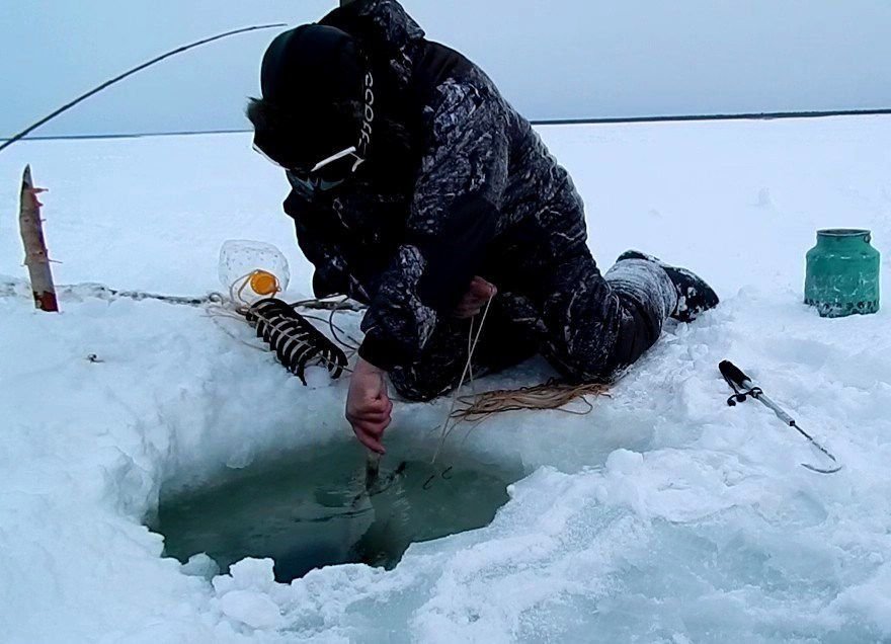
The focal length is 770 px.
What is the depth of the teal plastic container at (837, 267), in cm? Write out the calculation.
Endpoints: (841, 228), (841, 317)
Physical span ~ 26.2 cm
Span in pixels = 317 - 228 = 89 px
Distance from the camera = focal length * physical span / span in pixels = 770 * 26.2 / 89 = 226.7 cm
